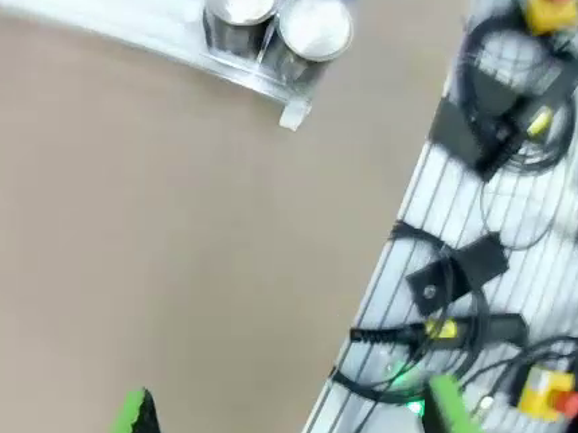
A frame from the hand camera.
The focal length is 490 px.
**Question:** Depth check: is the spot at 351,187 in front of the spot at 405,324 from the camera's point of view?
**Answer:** Yes.

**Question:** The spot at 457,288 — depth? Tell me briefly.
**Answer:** About 24.4 inches from the camera.

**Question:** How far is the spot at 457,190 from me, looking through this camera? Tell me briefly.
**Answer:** Around 25.0 inches.

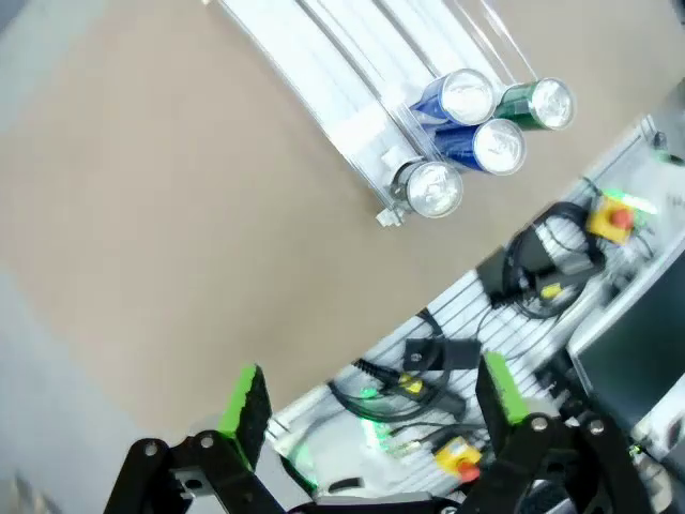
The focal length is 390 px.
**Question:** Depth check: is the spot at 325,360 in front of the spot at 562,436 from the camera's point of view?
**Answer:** No.

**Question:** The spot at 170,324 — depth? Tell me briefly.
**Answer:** About 19.1 inches from the camera.

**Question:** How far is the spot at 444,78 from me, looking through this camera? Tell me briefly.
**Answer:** Around 11.9 inches.

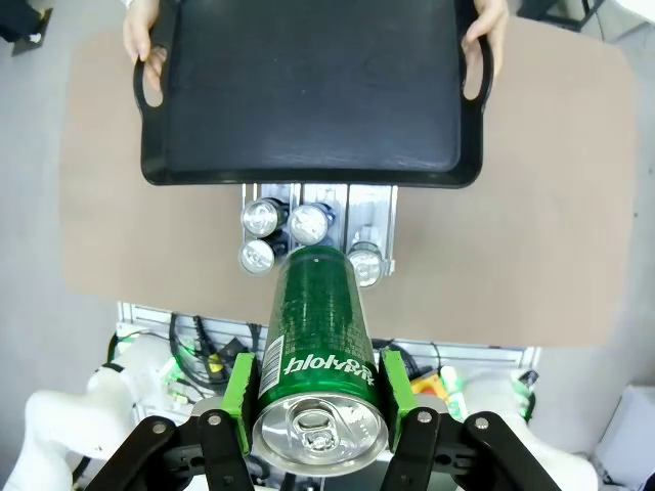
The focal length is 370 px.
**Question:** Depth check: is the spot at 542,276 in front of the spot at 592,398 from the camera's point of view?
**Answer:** Yes.

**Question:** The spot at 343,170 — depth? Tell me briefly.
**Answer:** About 16.1 inches from the camera.

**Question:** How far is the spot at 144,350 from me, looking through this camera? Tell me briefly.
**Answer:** Around 31.7 inches.

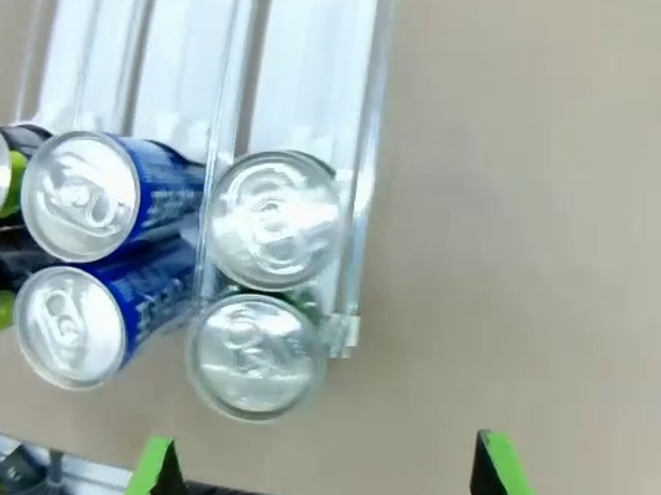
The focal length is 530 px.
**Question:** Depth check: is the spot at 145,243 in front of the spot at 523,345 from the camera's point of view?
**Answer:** Yes.

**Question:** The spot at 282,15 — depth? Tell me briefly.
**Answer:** About 12.4 inches from the camera.

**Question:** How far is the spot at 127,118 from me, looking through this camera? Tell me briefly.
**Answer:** Around 12.6 inches.

